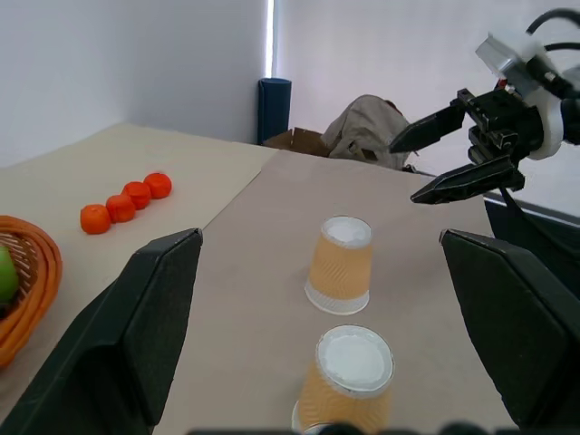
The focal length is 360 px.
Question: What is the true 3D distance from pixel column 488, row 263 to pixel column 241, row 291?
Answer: about 0.339m

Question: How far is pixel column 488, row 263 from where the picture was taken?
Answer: about 0.080m

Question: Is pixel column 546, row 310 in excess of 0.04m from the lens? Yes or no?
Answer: yes

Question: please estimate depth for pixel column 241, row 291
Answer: about 0.397m

